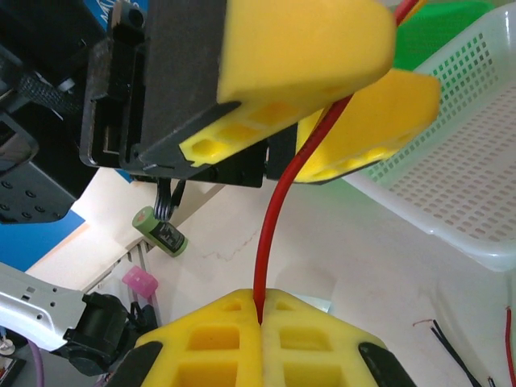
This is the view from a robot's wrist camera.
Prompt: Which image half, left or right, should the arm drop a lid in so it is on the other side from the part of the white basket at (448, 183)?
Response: left

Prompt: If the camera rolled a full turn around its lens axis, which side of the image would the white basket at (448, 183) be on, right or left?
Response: right

